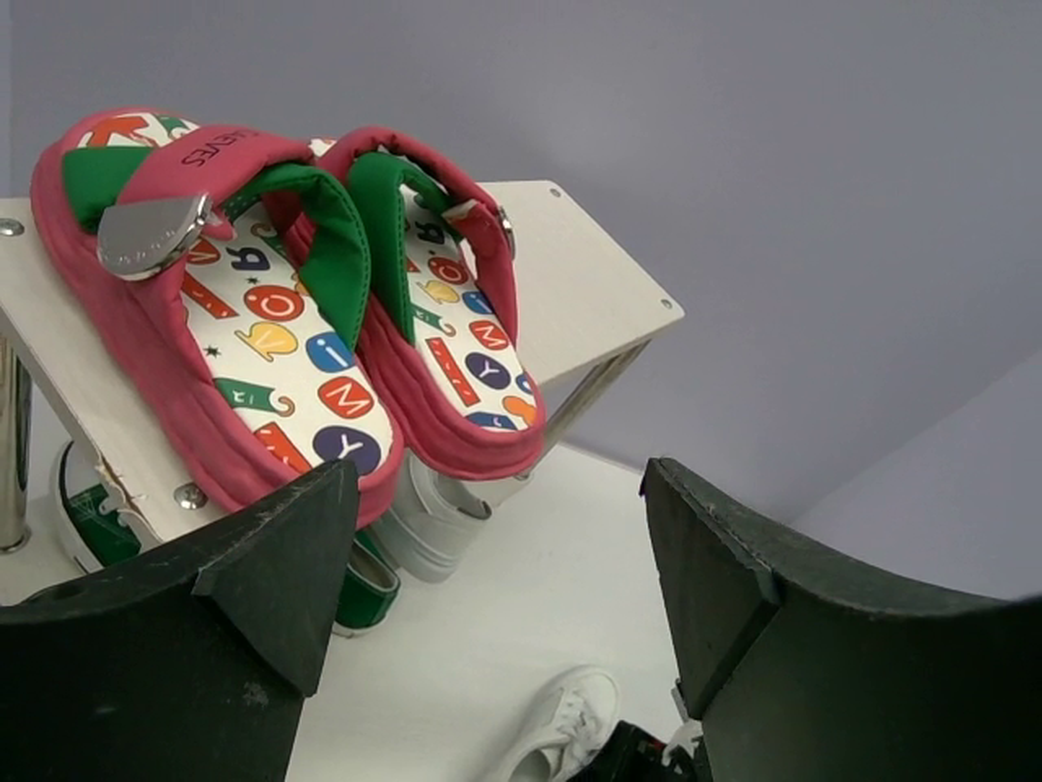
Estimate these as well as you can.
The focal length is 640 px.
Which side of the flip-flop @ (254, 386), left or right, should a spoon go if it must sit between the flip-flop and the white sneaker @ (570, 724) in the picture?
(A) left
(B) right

B

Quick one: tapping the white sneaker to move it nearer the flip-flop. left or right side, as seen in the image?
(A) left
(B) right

B

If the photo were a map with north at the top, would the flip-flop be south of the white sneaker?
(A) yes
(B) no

B

